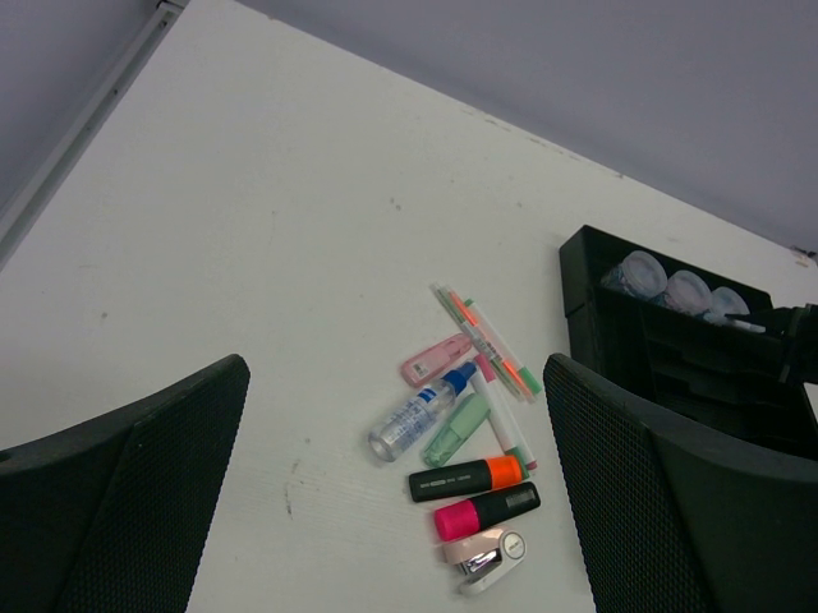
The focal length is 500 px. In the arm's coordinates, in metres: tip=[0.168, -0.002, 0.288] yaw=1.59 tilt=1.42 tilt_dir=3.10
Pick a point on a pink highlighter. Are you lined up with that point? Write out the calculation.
Pink highlighter: at (430, 363)
Spot straight below the gripper: (269, 532)
Error right in the picture ≈ 0.126 m
Error up in the picture ≈ 0.154 m
Picture right, in the arm's axes = (cos(yaw), sin(yaw)) = (cos(1.59), sin(1.59)) = (-0.019, 1.000)
Picture up, in the arm's axes = (-sin(yaw), cos(yaw)) = (-1.000, -0.019)
Move = error right * picture right + error up * picture up = 0.126 * (-0.019, 1.000) + 0.154 * (-1.000, -0.019) = (-0.156, 0.123) m
Target = tip + move = (0.168, -0.002) + (-0.156, 0.123) = (0.012, 0.121) m
Length of the move = sqrt((-0.156)^2 + 0.123^2) = 0.199 m
Lined up (within 0.02 m)? 0.199 >= 0.02, so no
